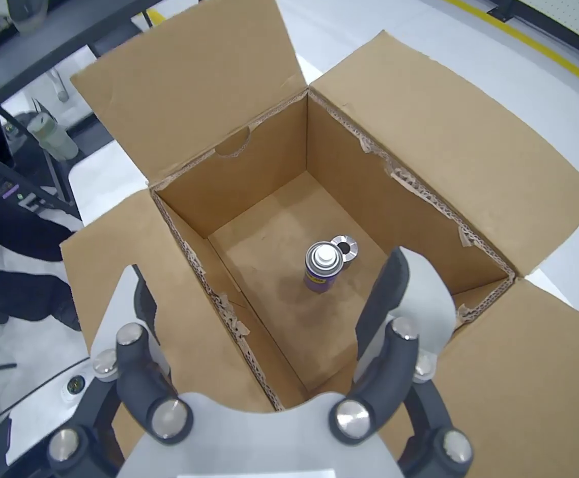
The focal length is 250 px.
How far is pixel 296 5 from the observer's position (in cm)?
169.3

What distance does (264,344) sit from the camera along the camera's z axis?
285 millimetres

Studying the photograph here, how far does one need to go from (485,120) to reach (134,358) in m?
0.347

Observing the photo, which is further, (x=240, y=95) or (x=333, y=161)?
(x=333, y=161)

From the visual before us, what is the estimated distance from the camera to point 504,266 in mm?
216

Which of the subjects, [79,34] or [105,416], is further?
[79,34]

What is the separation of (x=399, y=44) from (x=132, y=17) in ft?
1.741

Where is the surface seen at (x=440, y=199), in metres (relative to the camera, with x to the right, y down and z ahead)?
(0.144, -0.035, 0.242)

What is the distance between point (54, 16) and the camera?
1.527ft

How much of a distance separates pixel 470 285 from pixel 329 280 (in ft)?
0.479

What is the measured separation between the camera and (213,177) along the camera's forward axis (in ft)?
1.052

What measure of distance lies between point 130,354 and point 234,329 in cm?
16.4

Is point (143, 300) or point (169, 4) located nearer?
point (143, 300)

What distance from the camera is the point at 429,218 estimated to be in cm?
25.6

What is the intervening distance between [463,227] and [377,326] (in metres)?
0.199

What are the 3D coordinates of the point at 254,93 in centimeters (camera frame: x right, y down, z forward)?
(-4.3, -16.9, 28.7)

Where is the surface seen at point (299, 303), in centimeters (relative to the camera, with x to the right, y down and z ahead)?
(1.3, 10.0, 36.4)

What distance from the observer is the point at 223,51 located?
0.852 feet

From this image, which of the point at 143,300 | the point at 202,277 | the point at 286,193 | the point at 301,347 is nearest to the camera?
the point at 143,300

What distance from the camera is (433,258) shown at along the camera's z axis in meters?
0.289

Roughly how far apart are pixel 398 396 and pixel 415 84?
1.078 feet

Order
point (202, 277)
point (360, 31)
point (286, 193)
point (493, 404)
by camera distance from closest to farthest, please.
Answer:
point (493, 404)
point (202, 277)
point (286, 193)
point (360, 31)

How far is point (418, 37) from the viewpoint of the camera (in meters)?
1.491
